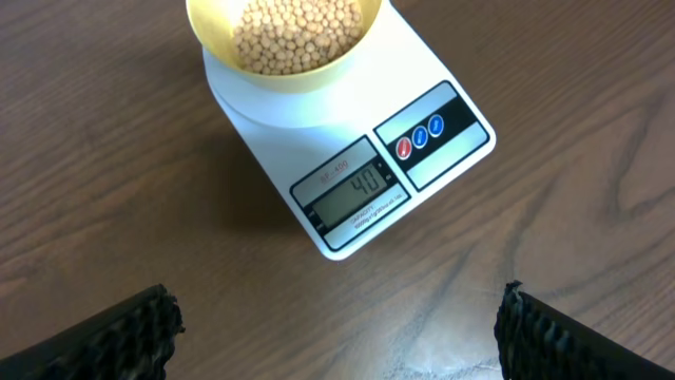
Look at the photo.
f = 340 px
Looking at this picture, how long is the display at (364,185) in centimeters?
5.1 cm.

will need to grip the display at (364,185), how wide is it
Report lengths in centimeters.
2.0 cm.

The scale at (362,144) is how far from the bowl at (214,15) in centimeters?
12.5 cm.

